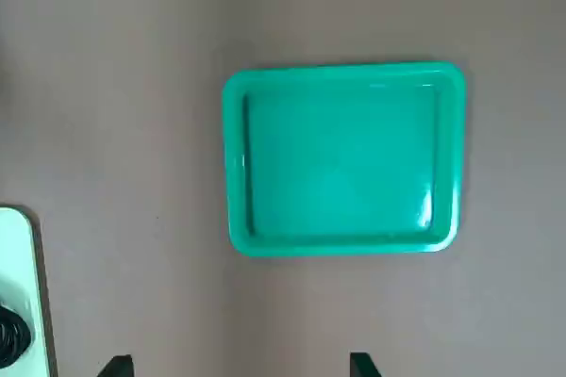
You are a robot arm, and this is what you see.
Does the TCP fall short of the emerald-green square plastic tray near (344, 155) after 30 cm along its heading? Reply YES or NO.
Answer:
YES
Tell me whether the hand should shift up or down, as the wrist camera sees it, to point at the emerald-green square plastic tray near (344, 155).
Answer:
up
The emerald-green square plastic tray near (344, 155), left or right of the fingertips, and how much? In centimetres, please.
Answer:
right by 12.5 cm
